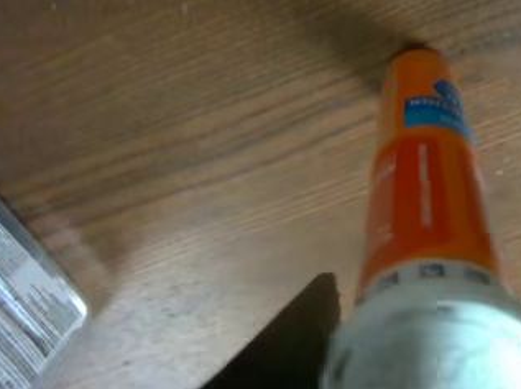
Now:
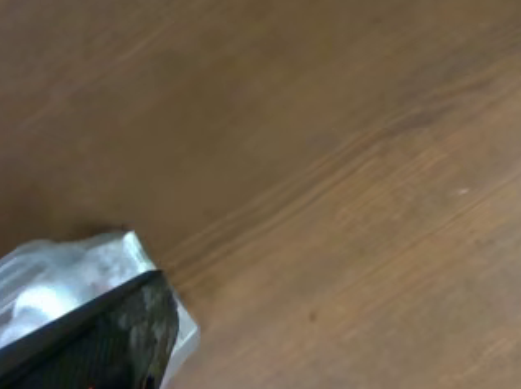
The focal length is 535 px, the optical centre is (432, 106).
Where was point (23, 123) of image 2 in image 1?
out of view
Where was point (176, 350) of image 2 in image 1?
on the gripper
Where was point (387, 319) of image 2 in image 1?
hidden
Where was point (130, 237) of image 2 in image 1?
out of view
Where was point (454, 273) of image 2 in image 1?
out of view
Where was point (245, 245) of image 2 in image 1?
[176, 194]
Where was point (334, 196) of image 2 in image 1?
[355, 141]
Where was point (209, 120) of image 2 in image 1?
out of view
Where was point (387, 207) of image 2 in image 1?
hidden
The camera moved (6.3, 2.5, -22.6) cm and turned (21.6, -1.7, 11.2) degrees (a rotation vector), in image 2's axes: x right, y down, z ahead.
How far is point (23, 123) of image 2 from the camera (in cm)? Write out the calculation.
Match in image 1: out of view, so can't triangulate
Depth ≈ 41.7 cm
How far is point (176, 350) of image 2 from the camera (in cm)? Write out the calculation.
Match in image 1: it moves with the camera, so can't triangulate
Depth ≈ 8.5 cm
